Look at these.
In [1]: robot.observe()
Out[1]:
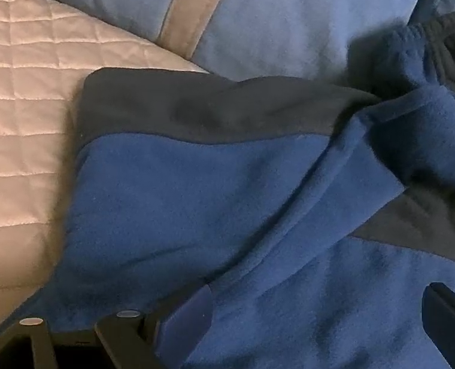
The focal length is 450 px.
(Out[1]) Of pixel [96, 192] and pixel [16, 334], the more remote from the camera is pixel [96, 192].
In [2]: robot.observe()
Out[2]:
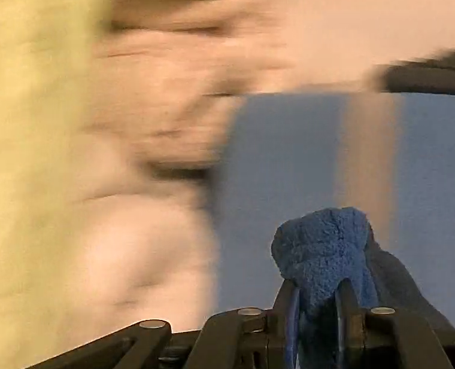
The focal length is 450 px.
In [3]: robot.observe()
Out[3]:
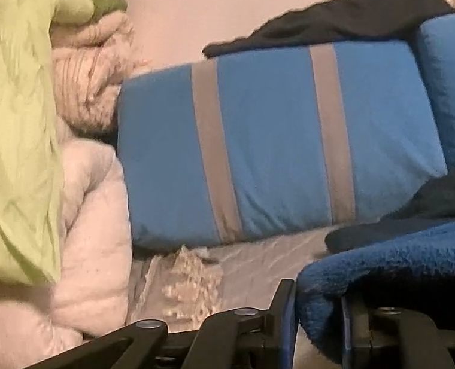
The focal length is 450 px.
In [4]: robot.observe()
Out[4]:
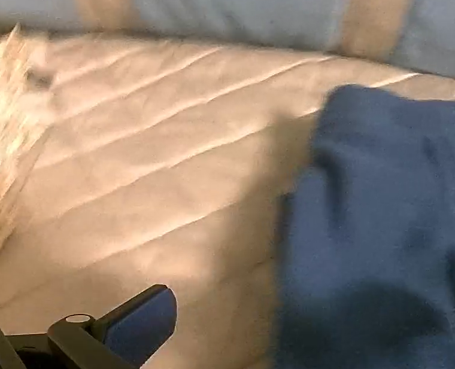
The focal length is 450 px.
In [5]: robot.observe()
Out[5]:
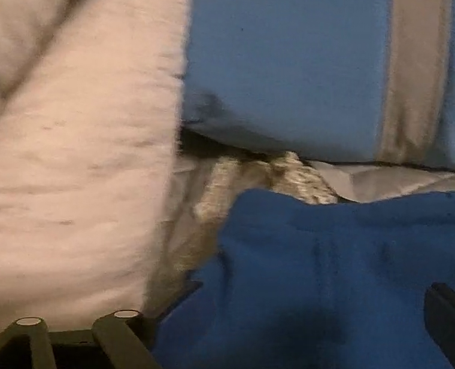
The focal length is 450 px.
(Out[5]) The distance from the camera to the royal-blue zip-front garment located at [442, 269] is seven inches.
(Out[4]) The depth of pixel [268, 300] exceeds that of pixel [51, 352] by four inches.
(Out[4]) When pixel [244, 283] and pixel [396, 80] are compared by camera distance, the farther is pixel [396, 80].
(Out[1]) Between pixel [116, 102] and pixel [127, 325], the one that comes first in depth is pixel [127, 325].
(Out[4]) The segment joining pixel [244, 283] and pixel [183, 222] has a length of two inches.
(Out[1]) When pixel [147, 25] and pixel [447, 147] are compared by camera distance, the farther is pixel [147, 25].
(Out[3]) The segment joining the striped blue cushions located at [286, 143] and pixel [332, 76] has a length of five inches.
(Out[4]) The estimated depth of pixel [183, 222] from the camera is nine inches.
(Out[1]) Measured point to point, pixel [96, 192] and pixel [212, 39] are nine inches apart.
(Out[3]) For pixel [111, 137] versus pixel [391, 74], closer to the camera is pixel [391, 74].
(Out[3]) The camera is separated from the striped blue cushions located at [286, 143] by twenty-seven inches.
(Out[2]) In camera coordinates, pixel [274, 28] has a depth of thirty inches.
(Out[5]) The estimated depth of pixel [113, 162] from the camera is nine inches.
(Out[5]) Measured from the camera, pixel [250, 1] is eleven inches away.
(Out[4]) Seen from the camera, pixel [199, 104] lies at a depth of twelve inches.
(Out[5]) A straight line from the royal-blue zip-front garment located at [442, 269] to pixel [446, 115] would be six inches long.
